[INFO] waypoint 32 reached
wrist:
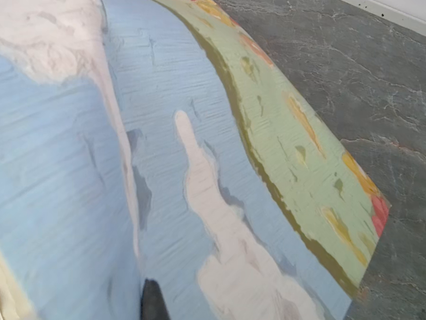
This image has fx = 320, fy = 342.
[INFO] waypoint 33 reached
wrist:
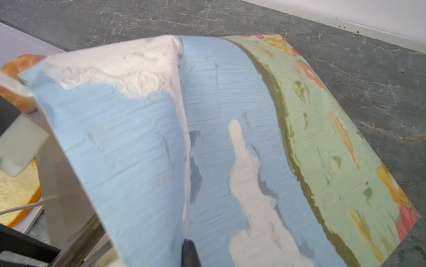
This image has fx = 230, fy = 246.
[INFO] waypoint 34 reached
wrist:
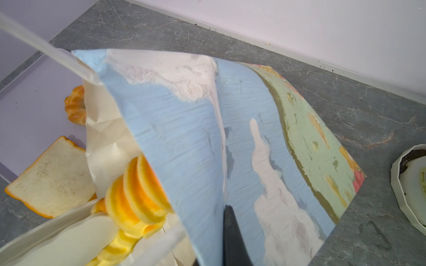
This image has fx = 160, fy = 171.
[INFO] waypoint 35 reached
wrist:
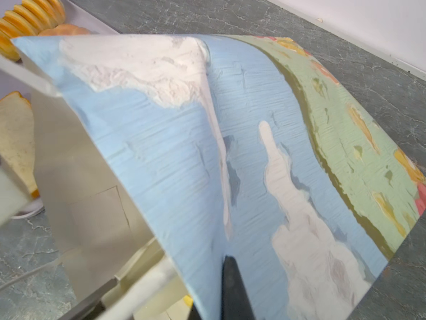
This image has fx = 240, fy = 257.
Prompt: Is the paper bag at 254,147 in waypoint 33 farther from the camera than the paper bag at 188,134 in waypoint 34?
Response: yes

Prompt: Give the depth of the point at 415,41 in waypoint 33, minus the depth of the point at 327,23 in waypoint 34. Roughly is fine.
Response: 3 inches

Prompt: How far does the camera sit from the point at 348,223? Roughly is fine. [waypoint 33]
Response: 6 inches

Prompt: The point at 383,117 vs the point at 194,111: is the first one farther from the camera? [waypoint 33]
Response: yes

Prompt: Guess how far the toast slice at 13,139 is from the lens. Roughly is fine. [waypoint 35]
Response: 12 inches

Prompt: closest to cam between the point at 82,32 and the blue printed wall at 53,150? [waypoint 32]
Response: the blue printed wall at 53,150

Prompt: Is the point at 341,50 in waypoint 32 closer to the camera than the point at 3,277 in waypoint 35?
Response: no

